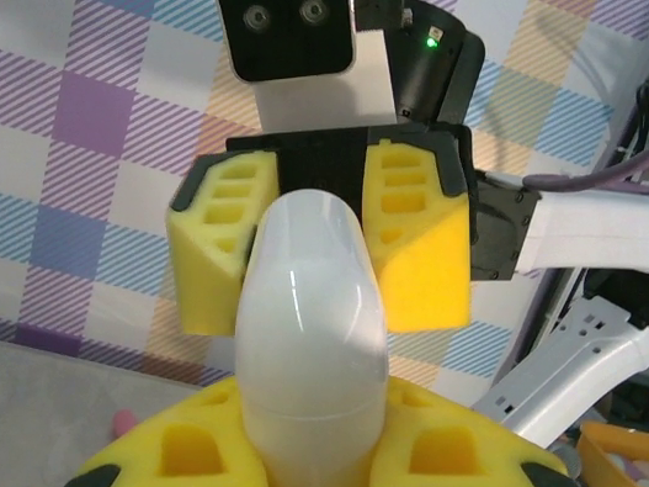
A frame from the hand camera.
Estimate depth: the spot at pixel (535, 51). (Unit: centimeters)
approx. 63.7 cm
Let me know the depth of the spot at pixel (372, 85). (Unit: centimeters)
approx. 17.5 cm
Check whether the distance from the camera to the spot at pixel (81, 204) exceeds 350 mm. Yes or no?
yes
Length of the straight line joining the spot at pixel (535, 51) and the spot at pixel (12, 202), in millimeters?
approx. 717 mm
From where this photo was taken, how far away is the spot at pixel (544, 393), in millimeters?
approx. 395 mm
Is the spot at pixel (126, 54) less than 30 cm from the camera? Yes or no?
no
